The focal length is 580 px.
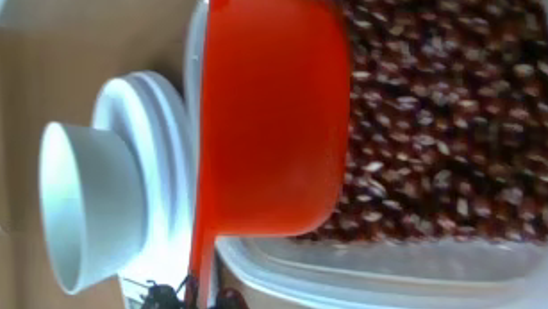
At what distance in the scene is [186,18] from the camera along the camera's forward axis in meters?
0.399

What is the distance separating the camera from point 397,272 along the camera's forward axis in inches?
6.80

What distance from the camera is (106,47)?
0.545 m

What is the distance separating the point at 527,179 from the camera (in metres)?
0.158

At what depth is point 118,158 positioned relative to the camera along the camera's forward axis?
0.380 meters

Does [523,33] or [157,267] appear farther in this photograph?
[157,267]

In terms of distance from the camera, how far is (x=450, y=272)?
0.160 metres

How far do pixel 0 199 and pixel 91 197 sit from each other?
87.9 centimetres

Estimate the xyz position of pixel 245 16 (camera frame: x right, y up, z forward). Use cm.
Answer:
(-0.5, 2.5, 10.4)

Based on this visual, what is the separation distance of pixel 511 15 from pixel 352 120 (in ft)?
0.198

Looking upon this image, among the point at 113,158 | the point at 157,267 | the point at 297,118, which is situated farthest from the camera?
the point at 157,267

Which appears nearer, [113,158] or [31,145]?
[113,158]

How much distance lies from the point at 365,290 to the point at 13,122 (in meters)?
0.973

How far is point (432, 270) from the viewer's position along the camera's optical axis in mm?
165

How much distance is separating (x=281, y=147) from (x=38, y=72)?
0.792 meters

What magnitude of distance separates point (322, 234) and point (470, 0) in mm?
95

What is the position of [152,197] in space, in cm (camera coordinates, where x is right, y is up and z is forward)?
(-8.0, -2.8, 37.7)

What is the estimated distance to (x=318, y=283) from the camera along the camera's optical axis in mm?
189

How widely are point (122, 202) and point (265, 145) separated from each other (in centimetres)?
28.9

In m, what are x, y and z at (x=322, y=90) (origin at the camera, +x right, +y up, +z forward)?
(0.008, 0.011, 0.104)

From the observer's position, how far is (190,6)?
39.2cm

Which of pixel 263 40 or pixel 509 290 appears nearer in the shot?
pixel 263 40

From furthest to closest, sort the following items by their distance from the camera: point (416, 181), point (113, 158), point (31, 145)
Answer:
point (31, 145) → point (113, 158) → point (416, 181)
